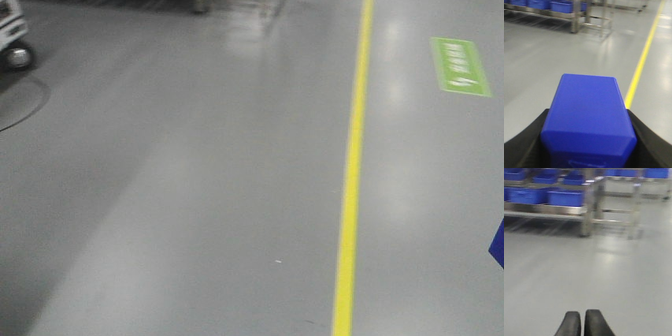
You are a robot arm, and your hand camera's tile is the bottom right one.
how about pixel [564, 250], is it farther than 20 feet from the camera

No

how much behind pixel [576, 269] is pixel [548, 228]
Report lengths in feet.

4 feet

Of the two, pixel [568, 277] and pixel [546, 254], which is closest to the camera?

Pixel [568, 277]

Distance of pixel [529, 191] from the lens (feet)?

10 feet

What depth would a depth sensor at the camera report for pixel [584, 248] (feet)?

9 feet

